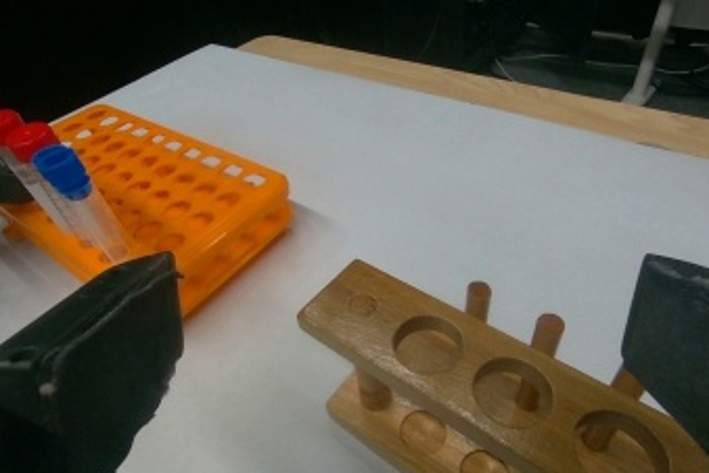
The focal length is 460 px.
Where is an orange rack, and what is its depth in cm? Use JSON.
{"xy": [199, 206], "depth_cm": 28.4}
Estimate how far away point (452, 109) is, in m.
0.423
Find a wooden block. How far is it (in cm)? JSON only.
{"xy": [452, 365], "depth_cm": 15.0}
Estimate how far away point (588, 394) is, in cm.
13.1
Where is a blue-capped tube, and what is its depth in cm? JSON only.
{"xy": [57, 164], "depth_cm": 19.3}
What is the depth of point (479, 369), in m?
0.141
